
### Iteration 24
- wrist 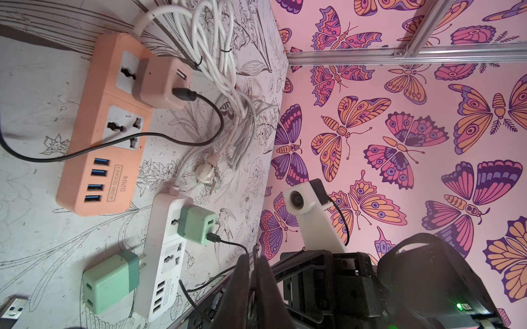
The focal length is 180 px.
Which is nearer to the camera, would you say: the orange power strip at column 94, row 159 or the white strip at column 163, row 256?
the orange power strip

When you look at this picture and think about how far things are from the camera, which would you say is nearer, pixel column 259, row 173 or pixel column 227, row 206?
pixel column 227, row 206


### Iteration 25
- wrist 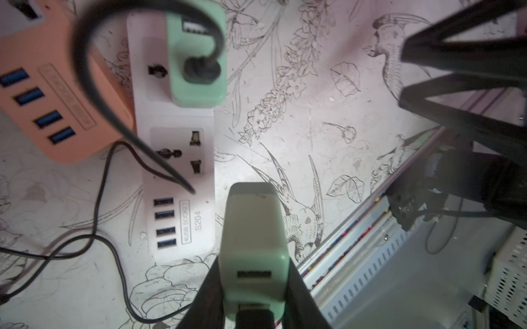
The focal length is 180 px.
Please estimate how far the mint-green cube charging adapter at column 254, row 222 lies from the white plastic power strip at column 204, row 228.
91 mm

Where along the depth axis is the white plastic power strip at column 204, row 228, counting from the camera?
149 mm

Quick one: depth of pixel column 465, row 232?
388 mm


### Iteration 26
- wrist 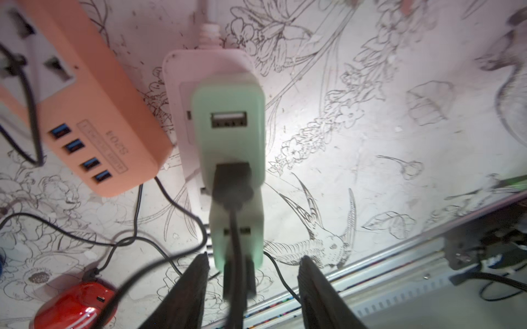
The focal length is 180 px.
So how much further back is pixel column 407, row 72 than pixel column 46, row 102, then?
42 mm

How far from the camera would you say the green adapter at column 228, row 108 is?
61 mm

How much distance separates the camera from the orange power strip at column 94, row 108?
100 mm

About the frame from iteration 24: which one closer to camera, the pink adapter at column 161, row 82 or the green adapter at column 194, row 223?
the pink adapter

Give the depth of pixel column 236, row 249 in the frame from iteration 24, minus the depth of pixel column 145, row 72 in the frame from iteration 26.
426 mm


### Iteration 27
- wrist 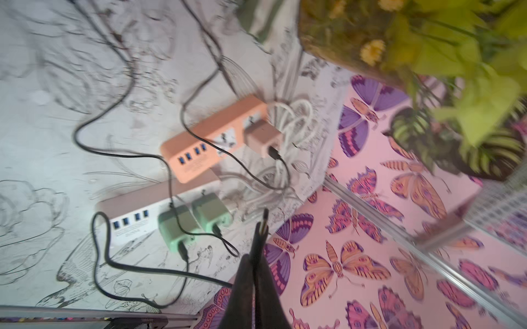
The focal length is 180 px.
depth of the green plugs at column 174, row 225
243 mm

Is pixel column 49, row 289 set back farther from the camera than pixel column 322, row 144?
no

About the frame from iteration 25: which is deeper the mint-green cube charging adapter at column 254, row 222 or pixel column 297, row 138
pixel column 297, row 138

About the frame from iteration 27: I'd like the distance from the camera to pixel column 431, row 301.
593 mm

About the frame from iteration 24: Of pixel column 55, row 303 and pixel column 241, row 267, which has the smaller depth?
pixel column 241, row 267

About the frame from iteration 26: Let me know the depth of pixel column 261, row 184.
75 mm

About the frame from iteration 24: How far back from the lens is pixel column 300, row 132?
731 mm

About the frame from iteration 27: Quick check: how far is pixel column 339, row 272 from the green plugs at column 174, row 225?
674 mm

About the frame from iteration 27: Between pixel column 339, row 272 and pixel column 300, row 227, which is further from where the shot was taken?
pixel column 300, row 227

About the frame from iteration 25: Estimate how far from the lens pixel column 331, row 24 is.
188 mm

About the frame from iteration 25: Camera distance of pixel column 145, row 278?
168 mm

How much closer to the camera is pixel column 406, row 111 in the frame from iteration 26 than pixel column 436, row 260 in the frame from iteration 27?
476 mm

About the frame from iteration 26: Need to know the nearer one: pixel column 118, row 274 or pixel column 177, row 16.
pixel column 177, row 16

